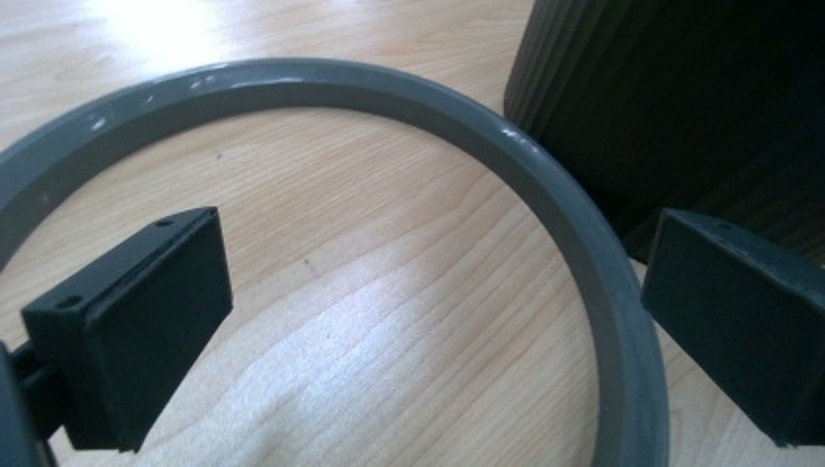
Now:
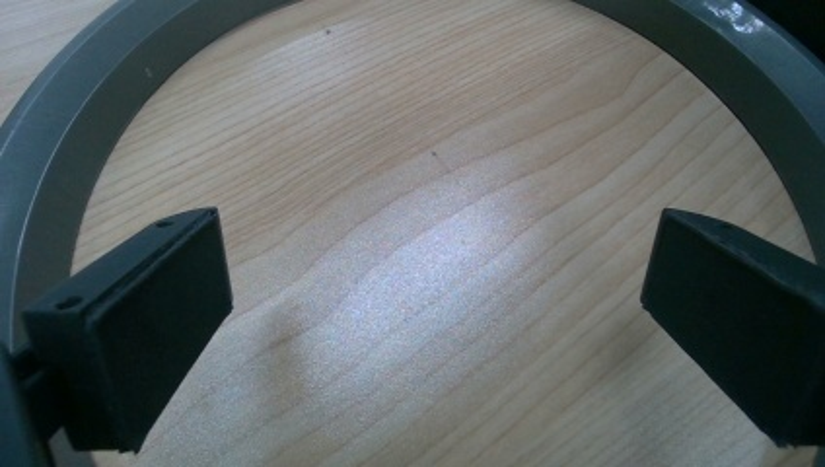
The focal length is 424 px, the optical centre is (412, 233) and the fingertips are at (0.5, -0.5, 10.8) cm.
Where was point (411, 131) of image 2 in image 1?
[288, 242]
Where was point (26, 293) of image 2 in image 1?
out of view
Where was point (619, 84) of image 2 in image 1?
[456, 197]
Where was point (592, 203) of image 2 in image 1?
[433, 296]
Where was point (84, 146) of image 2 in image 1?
out of view
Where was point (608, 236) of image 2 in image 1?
[443, 322]
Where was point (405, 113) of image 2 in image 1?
[283, 227]
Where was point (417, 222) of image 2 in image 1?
[290, 322]
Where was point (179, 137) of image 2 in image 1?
[74, 255]
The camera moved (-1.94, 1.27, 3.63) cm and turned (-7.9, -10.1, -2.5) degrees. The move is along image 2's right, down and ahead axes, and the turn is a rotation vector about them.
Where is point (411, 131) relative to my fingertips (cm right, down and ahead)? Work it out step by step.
Match in image 1: (288, 242)
Lens distortion: small
Corrected for the turn = (288, 242) rotated by (7.9, 10.1, 2.5) degrees = (366, 180)
Parallax in y = 180 - 131 = 49 px
Pixels from centre = 180 - 233 = -53 px
Depth = (focal length · move down - pixels from centre · move ahead) / parallax = (424 · 1.27 - (-53) · 3.63) / 49 = (538.48 - (-192.39)) / 49 = 730.87 / 49 = 14.9 cm
Right of the camera = (x - centre x) · depth / focal length = (411 - 412) · 14.9 / 424 = 0.0 cm
Down from the camera = (y - centre y) · depth / focal length = (131 - 233) · 14.9 / 424 = -3.6 cm
From the fingertips = (right, down, depth) - fingertips = (0.0, -3.6, 14.9) - (0.5, -0.5, 10.8) = (-0.5, -3.1, 4.1) cm
Would closing now pinch that exact spot? no
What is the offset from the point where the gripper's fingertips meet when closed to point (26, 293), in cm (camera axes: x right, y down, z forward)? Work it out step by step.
Match in image 1: out of view, so can't triangulate
Depth by eye ≈ 10.5 cm
Right of the camera = (x - centre x) · depth / focal length = (26 - 412) · 10.5 / 424 = -9.6 cm
Down from the camera = (y - centre y) · depth / focal length = (293 - 233) · 10.5 / 424 = 1.5 cm
From the fingertips = (right, down, depth) - fingertips = (-9.6, 1.5, 10.5) - (0.5, -0.5, 10.8) = (-10.1, 2.0, -0.3) cm
Would closing now pinch that exact spot? no
